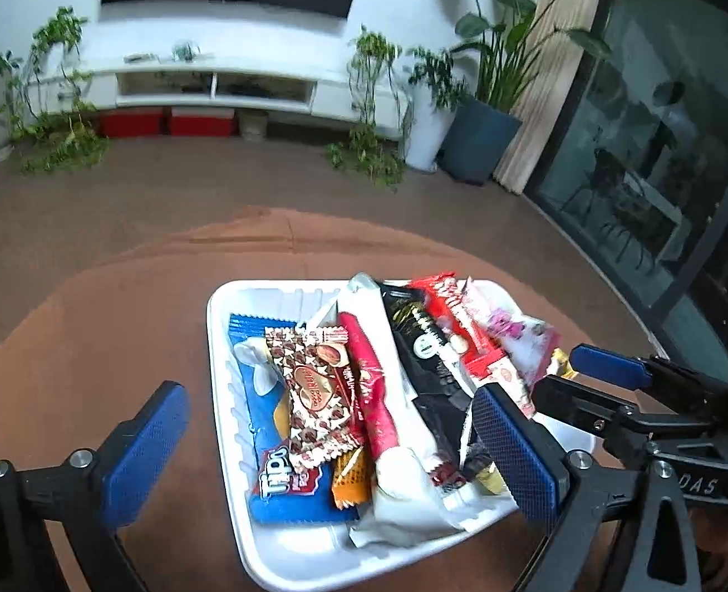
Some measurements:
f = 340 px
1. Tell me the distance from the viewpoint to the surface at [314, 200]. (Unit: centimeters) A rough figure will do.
roughly 131 centimeters
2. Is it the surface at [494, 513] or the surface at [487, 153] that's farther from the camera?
the surface at [487, 153]
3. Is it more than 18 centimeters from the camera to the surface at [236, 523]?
nope
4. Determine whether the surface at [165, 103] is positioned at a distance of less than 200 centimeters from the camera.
yep
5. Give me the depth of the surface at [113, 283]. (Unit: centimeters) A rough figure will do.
roughly 21 centimeters
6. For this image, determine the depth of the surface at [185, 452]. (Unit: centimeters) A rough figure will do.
roughly 15 centimeters
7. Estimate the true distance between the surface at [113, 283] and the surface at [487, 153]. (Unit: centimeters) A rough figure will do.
roughly 207 centimeters
